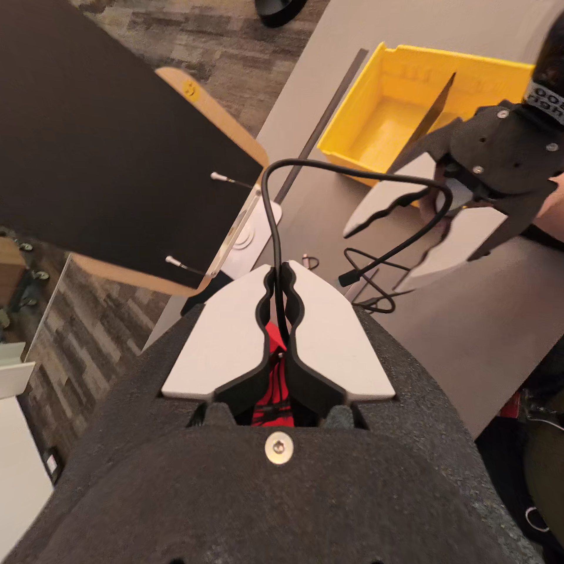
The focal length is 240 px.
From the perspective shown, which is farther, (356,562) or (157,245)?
(157,245)

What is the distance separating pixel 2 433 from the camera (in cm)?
219.0

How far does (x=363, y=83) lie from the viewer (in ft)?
1.498

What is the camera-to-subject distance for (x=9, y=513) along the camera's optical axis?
5.935ft

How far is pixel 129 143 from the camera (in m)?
0.348

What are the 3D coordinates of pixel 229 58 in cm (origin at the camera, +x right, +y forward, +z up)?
(-38.2, 172.3, 162.9)

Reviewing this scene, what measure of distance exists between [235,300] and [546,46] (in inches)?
7.64

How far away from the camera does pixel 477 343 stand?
0.414 m

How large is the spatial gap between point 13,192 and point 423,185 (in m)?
0.493

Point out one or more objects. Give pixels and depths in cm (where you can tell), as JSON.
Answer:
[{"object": "thick black cable", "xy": [351, 171]}, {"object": "grey table", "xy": [503, 320], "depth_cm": 40.2}, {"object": "yellow bin", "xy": [397, 107], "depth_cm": 50.9}]

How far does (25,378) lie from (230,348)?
12.368ft

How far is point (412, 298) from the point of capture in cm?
46.2

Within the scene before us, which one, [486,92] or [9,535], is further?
[9,535]

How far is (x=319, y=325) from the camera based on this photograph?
0.281ft

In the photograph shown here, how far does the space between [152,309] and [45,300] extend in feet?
5.650

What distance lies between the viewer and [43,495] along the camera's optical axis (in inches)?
77.85

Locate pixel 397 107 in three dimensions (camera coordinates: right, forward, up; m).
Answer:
(0.248, 0.509, 0.376)

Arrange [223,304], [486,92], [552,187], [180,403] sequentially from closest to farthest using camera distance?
[180,403], [223,304], [552,187], [486,92]
